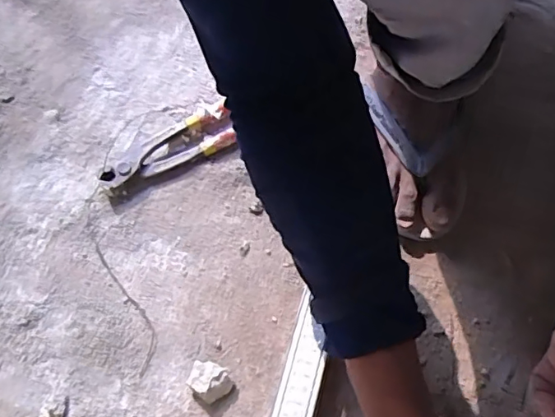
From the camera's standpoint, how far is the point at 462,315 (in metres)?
0.46

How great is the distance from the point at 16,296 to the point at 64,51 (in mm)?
282

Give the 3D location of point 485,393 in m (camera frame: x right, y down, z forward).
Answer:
(0.167, 0.148, 0.427)

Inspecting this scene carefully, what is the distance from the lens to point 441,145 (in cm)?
48.3

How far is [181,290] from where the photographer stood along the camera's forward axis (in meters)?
0.48

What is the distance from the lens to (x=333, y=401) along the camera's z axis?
0.43 m

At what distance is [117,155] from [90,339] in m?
0.18

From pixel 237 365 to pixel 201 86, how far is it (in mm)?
296

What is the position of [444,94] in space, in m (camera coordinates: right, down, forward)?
(0.142, -0.097, 0.444)

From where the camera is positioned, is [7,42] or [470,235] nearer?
[470,235]

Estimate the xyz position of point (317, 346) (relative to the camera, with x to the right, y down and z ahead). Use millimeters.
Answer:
(33, 109, 425)

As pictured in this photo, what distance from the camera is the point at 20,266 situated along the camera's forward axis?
49.8cm

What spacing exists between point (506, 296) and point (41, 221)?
0.43m

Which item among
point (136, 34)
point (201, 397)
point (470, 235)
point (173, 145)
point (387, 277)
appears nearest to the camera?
point (387, 277)

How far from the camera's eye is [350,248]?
0.34 metres

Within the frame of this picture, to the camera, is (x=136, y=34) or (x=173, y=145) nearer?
(x=173, y=145)

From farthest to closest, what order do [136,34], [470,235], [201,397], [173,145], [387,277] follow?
1. [136,34]
2. [173,145]
3. [470,235]
4. [201,397]
5. [387,277]

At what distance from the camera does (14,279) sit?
1.616 ft

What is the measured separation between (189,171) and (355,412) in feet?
0.88

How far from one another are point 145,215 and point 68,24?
272 millimetres

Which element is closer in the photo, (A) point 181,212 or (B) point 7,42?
(A) point 181,212

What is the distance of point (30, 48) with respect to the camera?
0.61 m

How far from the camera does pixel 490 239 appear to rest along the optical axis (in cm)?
48.4
